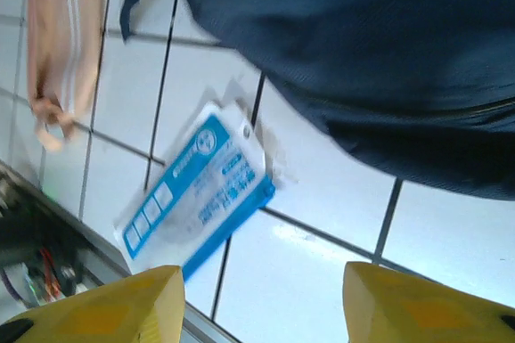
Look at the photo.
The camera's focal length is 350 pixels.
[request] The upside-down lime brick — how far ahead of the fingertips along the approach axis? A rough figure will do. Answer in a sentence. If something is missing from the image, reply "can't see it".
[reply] can't see it
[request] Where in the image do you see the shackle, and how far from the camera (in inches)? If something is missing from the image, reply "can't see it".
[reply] can't see it
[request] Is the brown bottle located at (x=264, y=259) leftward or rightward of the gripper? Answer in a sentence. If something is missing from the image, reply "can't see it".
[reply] can't see it
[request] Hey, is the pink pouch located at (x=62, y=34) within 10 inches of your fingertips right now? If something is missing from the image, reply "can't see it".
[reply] No.
